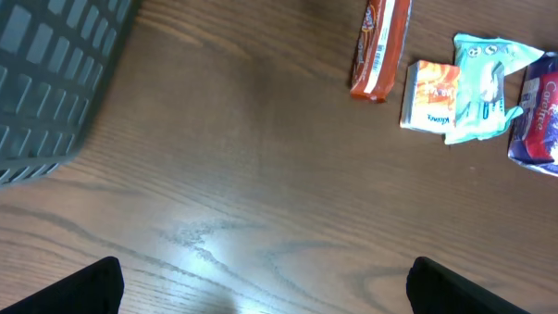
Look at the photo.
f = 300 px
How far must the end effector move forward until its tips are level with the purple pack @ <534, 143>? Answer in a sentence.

The gripper's remaining advance to be level with the purple pack @ <534, 143> is 23.4 cm.

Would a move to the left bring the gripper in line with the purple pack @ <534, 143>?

no

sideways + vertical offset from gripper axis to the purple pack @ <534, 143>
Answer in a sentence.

In the tool frame, pointing the fingers straight at the purple pack @ <534, 143> calls for a shift of 29.5 cm to the right and 4.7 cm down.

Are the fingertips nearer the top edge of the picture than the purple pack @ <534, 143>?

No.

